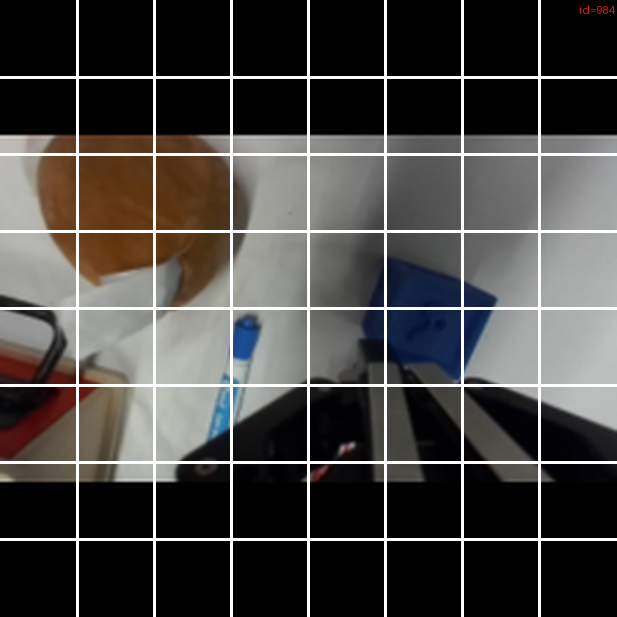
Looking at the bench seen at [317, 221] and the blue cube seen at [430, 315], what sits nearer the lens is the blue cube.
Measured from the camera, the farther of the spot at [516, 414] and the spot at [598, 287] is the spot at [598, 287].
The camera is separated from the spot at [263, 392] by 9.9in.
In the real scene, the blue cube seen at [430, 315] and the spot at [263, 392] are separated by 5.5in, point to point.
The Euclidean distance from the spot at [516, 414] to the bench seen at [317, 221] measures 6.3in.
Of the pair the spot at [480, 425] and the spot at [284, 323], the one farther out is the spot at [284, 323].
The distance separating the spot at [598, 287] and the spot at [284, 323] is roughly 8.4in.
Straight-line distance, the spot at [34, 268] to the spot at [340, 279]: 8.4in.
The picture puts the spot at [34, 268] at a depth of 9.2in.
